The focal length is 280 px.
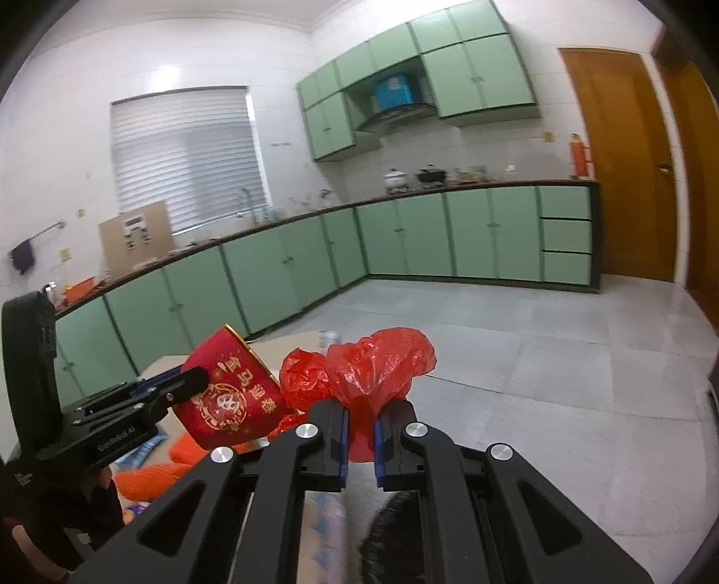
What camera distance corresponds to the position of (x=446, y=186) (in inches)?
79.06

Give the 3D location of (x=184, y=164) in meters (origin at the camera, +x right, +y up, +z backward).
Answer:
(-1.535, 1.242, -1.806)

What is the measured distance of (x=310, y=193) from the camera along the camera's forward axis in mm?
2833

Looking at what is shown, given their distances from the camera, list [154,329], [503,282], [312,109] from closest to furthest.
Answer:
[154,329]
[503,282]
[312,109]

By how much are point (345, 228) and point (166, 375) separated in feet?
8.242

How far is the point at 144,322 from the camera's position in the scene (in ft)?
4.379

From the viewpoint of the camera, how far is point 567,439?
2.139 feet

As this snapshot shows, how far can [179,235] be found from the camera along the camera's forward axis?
1.894m

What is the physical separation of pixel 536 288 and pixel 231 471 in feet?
7.150

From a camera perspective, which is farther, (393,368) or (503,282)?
(503,282)

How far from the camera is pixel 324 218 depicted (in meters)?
2.348

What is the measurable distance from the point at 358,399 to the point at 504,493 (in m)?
0.058

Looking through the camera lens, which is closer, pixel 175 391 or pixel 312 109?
pixel 175 391

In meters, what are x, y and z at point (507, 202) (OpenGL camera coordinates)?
(1.043, 0.736, -1.660)

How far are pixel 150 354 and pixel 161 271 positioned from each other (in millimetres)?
536

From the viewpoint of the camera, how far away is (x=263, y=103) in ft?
7.290

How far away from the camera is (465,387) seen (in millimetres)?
1066

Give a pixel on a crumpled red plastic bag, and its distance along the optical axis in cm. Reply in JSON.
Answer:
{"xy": [378, 364], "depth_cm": 10.3}
